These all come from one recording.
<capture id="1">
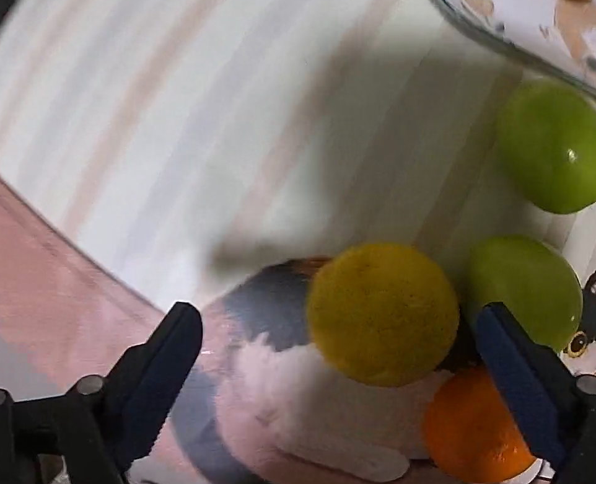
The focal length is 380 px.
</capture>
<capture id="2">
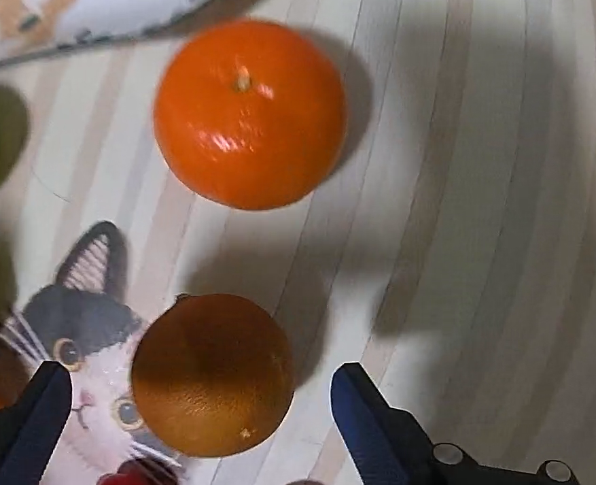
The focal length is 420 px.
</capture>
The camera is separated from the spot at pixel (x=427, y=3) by 159 millimeters.
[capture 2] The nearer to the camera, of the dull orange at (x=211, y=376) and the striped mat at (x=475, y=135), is the dull orange.
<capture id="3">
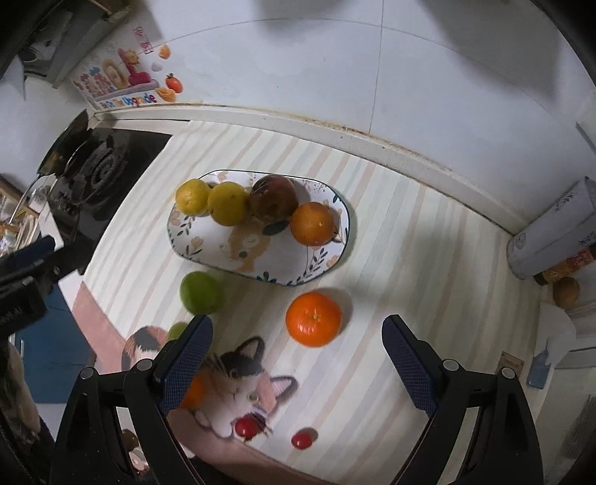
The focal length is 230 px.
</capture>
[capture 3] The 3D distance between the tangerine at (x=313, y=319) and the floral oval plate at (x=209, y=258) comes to 170 millimeters.
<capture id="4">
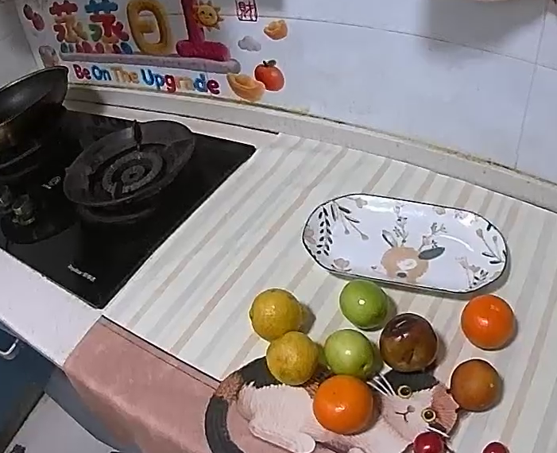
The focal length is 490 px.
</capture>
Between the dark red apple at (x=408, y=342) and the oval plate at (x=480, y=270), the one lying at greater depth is the oval plate.
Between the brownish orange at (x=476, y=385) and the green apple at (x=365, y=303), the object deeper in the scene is the green apple.
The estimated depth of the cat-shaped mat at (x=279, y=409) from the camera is 516 millimeters.
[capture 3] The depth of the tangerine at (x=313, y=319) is 238 millimeters.
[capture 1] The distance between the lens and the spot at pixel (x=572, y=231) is 169 millimeters.
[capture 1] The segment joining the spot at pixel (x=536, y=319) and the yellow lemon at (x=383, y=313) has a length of 60 millimeters.
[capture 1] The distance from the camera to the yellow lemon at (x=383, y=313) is 124 millimeters.
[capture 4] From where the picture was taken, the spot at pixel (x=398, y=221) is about 692 millimeters away.
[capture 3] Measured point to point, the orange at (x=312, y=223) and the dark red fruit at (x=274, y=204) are 55 millimeters apart.
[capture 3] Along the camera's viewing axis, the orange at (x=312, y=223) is 266 millimeters out.
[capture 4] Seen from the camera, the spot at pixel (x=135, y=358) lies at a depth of 596 millimeters.
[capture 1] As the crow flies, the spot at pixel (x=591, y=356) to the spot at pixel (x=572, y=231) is 81 millimeters.
